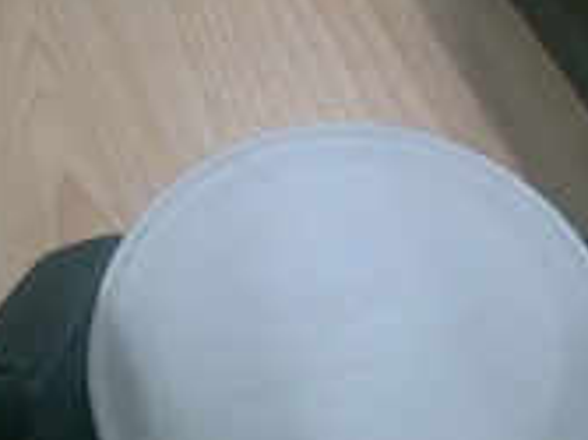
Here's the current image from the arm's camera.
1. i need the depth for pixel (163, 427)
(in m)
0.081 m.
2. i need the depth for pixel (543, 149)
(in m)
0.321 m.
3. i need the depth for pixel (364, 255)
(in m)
0.092 m.
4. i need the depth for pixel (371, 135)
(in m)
0.103 m.
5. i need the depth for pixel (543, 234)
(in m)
0.094 m.
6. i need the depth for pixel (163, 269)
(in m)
0.090 m.
